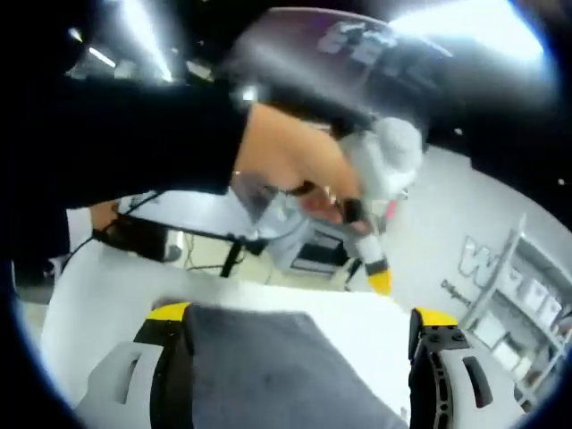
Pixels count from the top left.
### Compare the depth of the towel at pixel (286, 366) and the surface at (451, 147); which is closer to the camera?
the towel at pixel (286, 366)

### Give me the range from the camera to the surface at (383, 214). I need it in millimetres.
~2489 mm

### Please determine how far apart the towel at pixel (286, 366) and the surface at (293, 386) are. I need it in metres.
~0.039 m

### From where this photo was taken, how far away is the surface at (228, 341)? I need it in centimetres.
~23.9 cm

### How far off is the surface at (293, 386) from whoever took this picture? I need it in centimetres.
~21.1 cm

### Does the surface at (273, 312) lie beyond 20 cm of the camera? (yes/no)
yes

